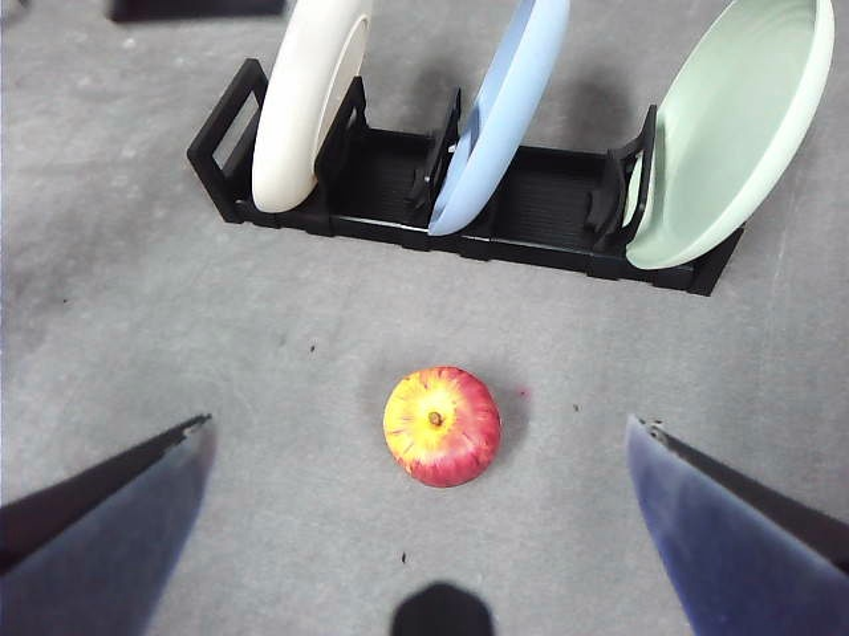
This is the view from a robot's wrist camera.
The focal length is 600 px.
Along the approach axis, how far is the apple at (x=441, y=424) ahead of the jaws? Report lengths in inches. 7.4 inches or so.
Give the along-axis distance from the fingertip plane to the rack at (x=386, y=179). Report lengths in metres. 0.416 metres more.
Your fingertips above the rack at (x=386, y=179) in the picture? No.
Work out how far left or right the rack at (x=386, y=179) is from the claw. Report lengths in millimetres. Roughly 41 millimetres to the left.
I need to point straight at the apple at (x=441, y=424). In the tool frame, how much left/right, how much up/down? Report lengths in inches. Move the gripper 0.2 inches to the right and 4.5 inches down.
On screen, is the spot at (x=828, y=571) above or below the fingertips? In the image, the spot at (x=828, y=571) is below the fingertips.
